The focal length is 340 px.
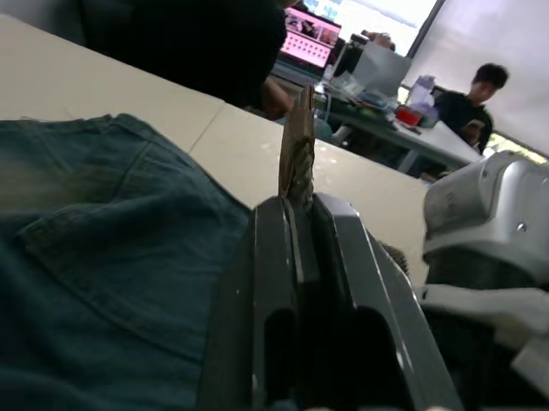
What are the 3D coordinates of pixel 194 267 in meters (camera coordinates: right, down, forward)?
(-0.063, 0.048, 0.269)

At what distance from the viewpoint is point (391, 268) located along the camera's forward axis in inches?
2.57

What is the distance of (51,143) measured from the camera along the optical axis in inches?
13.64

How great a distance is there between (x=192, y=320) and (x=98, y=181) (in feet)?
0.504

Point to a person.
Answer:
(471,104)

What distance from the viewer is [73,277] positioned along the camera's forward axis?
0.211m

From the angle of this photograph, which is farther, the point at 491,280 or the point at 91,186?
the point at 91,186

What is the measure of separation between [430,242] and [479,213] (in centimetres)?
3.3

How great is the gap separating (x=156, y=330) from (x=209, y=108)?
498 millimetres

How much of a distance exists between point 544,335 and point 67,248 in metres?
0.246

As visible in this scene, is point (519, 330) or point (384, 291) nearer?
point (384, 291)

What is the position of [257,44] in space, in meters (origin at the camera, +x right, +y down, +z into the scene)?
(-0.043, -0.419, 0.882)

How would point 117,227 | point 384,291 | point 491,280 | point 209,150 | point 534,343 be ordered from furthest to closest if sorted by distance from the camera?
point 209,150
point 117,227
point 491,280
point 534,343
point 384,291

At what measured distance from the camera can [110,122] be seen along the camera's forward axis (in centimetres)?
36.2

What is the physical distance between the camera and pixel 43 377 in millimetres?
165

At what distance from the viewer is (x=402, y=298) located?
0.061 m

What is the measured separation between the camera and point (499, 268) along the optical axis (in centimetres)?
15.2

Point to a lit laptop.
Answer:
(305, 39)

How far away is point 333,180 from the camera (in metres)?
0.541
